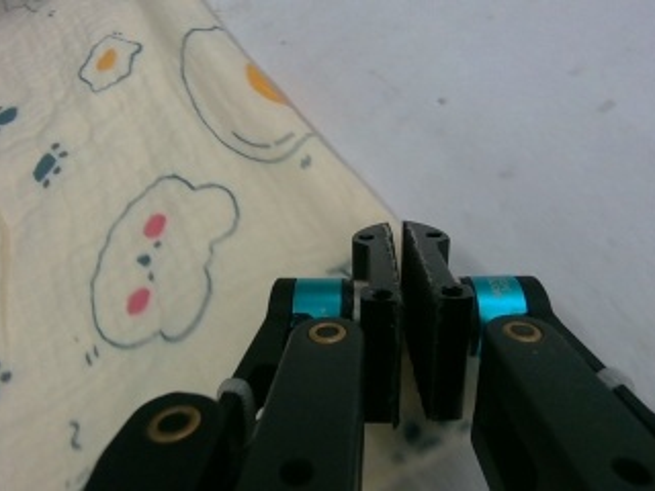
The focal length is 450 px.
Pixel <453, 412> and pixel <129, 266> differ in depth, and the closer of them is pixel <453, 412>.
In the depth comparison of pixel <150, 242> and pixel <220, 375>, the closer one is pixel <220, 375>.
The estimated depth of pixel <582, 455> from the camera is 1.8 inches.
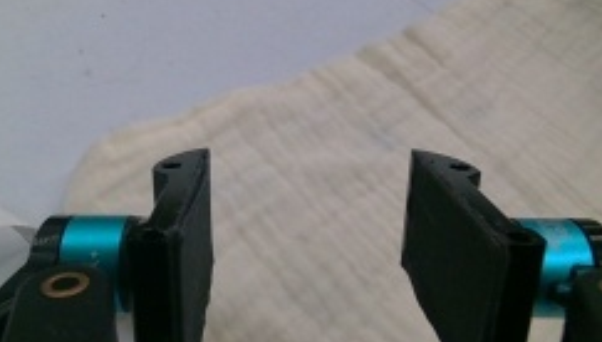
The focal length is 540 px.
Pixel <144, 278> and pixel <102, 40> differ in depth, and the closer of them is pixel <144, 278>.
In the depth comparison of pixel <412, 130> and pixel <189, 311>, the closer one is pixel <189, 311>.
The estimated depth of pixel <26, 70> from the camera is 7.7 inches.
